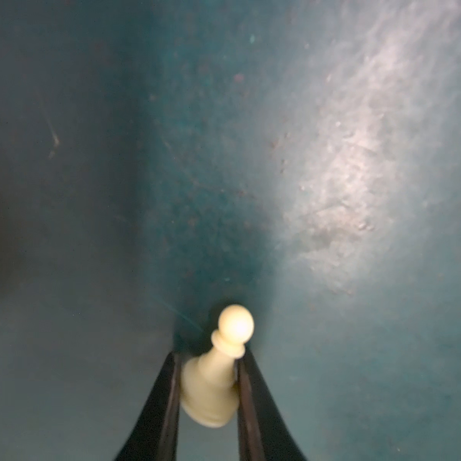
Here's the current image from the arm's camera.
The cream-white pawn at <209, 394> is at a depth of 8.5 cm.
